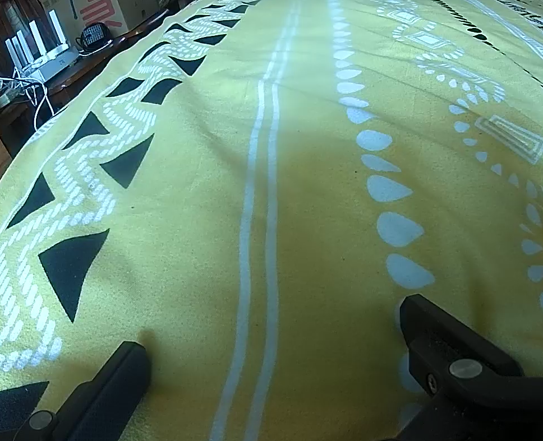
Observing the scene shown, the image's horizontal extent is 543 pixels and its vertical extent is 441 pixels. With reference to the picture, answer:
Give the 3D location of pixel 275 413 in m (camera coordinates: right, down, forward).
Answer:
(0.000, 0.061, 0.097)

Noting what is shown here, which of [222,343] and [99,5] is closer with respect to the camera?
[222,343]

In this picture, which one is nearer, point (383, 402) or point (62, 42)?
point (383, 402)

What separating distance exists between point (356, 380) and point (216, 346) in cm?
4.9

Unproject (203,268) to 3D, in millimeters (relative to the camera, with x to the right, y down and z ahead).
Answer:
(-26, 18, 129)

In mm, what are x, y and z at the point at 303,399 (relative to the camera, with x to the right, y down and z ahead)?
(10, 57, 100)

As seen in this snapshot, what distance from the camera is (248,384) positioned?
0.337ft

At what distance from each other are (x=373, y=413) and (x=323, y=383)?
0.77 inches

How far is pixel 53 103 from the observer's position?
1.370 m

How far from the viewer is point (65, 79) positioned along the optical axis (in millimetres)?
1428

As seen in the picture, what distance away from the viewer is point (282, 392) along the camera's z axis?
0.333 ft

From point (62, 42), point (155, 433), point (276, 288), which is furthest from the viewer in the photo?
point (62, 42)

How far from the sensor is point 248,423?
9.4 cm

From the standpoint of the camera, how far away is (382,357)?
0.108 metres

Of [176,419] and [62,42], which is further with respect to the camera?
[62,42]

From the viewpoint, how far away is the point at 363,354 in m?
0.109

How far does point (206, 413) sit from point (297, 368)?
34 mm

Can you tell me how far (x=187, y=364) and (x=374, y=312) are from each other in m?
0.069

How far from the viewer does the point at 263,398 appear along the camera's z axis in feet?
0.328

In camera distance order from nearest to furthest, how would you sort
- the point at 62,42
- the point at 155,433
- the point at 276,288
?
the point at 155,433, the point at 276,288, the point at 62,42

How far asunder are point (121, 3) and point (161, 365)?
2.485 metres

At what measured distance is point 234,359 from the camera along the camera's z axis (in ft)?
0.353
